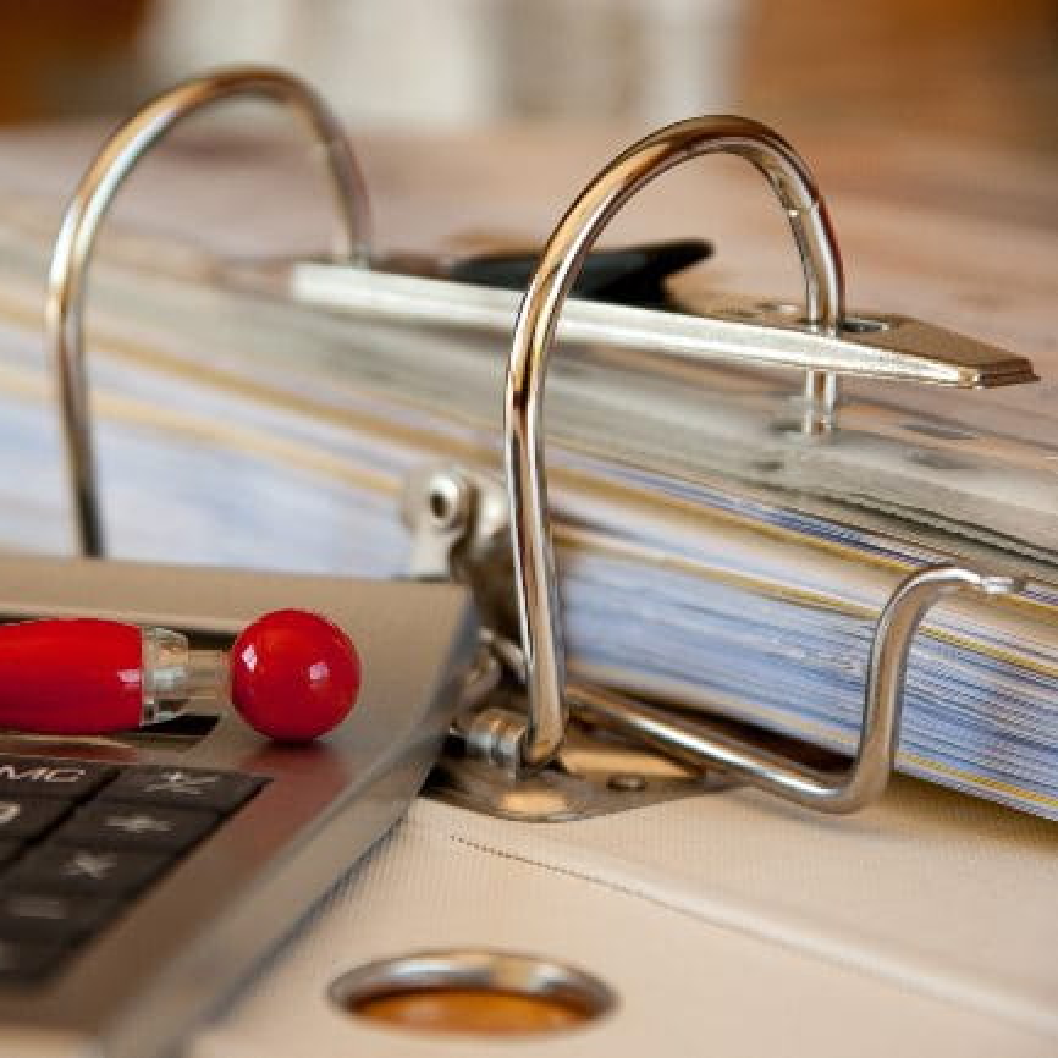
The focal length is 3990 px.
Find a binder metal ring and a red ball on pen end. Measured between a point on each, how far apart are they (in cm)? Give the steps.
Binder metal ring: pixel (538, 509), depth ~ 45.1 cm
Red ball on pen end: pixel (294, 675), depth ~ 43.4 cm
Offset in the image plane ~ 3.3 cm
Depth offset = 45.1 - 43.4 = 1.7 cm
Total distance = sqrt(offset in the image plane**2 + depth offset**2) = sqrt(3.3**2 + 1.7**2) = 3.7 cm
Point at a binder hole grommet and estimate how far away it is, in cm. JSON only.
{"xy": [472, 993], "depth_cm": 41.2}
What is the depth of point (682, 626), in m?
0.487
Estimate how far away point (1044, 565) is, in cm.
44.4
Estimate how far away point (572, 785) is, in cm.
46.6
